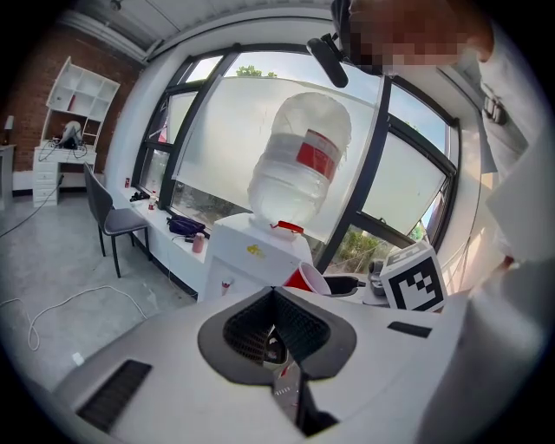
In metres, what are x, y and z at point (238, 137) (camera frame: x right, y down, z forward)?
(-0.311, -0.725, 0.987)

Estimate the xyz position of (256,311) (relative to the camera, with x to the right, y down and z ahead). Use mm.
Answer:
(-13, 63, 80)

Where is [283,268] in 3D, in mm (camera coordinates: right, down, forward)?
(21, 122, 327)

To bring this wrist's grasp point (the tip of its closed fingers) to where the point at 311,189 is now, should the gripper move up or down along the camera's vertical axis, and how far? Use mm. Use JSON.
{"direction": "up", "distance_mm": 140}

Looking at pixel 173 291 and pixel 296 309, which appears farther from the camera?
pixel 173 291

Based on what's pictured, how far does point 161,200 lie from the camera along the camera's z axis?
3.783 feet

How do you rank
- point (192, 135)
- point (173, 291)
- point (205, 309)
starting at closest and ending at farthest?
point (205, 309) → point (173, 291) → point (192, 135)

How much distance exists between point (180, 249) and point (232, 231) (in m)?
0.77

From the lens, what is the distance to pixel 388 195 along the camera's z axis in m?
0.81

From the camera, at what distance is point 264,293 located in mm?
92

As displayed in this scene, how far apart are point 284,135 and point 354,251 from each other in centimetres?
100.5

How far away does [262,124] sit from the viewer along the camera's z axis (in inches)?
36.66

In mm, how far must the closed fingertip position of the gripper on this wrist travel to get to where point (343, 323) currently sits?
64

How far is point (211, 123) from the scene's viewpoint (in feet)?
3.38

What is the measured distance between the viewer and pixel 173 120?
1201 mm

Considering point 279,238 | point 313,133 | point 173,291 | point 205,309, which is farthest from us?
point 173,291

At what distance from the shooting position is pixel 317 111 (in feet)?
0.95

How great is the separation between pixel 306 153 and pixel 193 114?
4.921ft

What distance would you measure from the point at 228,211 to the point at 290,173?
0.91 metres

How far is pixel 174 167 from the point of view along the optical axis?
1.13m

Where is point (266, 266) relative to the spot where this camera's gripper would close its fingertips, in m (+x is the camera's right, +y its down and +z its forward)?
(-0.030, 0.066, 0.223)

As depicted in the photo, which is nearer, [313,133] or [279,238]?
[313,133]

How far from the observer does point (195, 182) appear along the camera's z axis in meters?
1.14

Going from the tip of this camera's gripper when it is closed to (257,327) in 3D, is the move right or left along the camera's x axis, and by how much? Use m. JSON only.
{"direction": "left", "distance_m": 0.021}

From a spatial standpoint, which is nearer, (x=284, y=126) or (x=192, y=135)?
(x=284, y=126)

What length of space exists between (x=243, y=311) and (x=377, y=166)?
3.518 ft

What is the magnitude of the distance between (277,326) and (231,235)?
27.4cm
